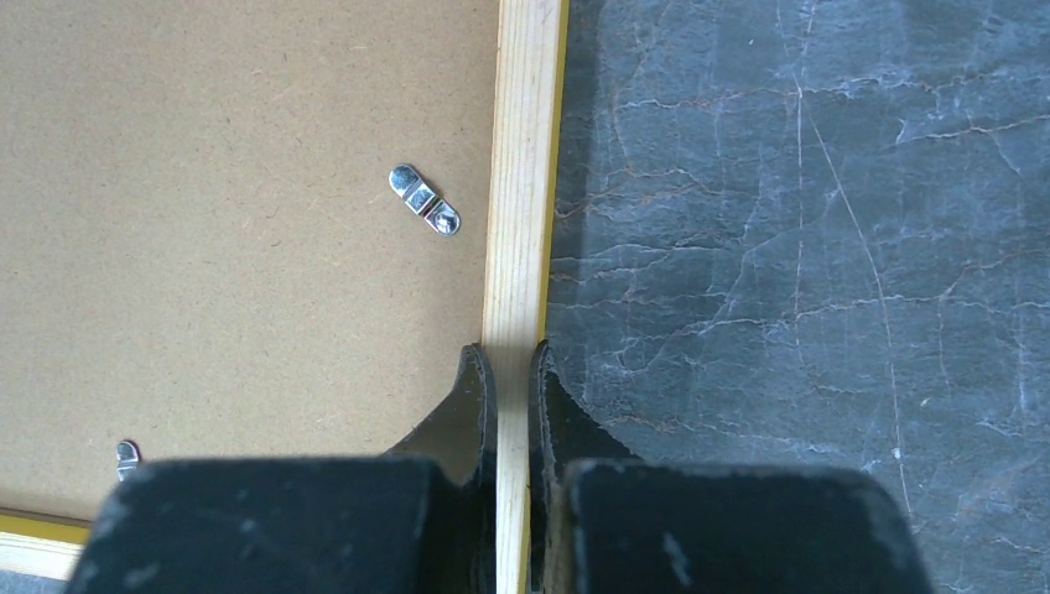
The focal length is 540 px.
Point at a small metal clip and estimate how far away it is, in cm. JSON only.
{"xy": [410, 186], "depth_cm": 15.4}
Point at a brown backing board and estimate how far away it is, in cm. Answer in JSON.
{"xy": [242, 308], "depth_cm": 16.8}
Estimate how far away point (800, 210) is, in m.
0.145
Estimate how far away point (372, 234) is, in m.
0.159
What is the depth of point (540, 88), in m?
0.132
